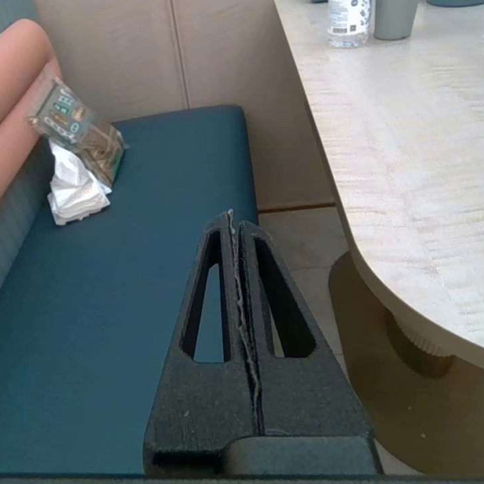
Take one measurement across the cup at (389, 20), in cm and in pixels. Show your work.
True size ≈ 6.2 cm
Edges: (375, 20), (413, 20)
Size in pixels = 413 − 375 = 38 px
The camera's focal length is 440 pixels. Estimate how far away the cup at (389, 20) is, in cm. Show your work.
Depth = focal length × true size ÷ size in pixels = 440 × 6.2 ÷ 38 = 71.8 cm
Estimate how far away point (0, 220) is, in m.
0.89
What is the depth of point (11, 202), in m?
0.94
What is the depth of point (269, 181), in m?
1.61
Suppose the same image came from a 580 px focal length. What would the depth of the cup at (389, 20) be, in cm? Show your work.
Depth = focal length × true size ÷ size in pixels = 580 × 6.2 ÷ 38 = 94.6 cm
